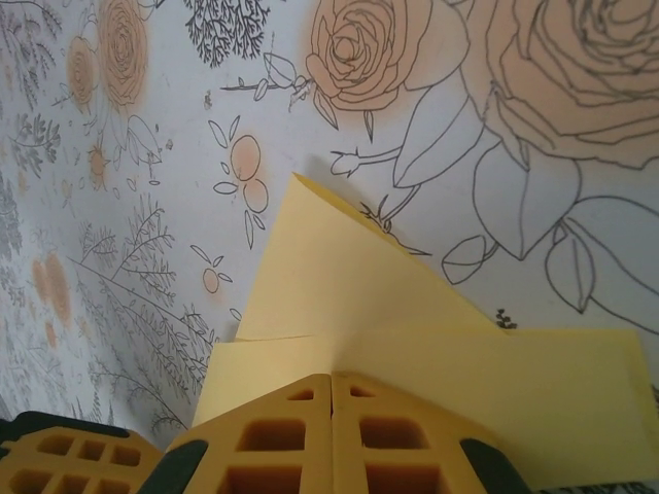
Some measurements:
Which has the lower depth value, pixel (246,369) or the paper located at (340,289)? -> The paper located at (340,289).
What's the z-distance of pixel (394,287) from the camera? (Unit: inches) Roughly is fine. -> Roughly 3in.
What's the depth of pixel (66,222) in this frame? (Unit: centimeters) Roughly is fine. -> Roughly 21cm.
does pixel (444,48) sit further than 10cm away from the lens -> No.
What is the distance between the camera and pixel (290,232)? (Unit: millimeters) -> Roughly 94mm.
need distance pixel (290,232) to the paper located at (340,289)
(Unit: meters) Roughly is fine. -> Roughly 0.02m.
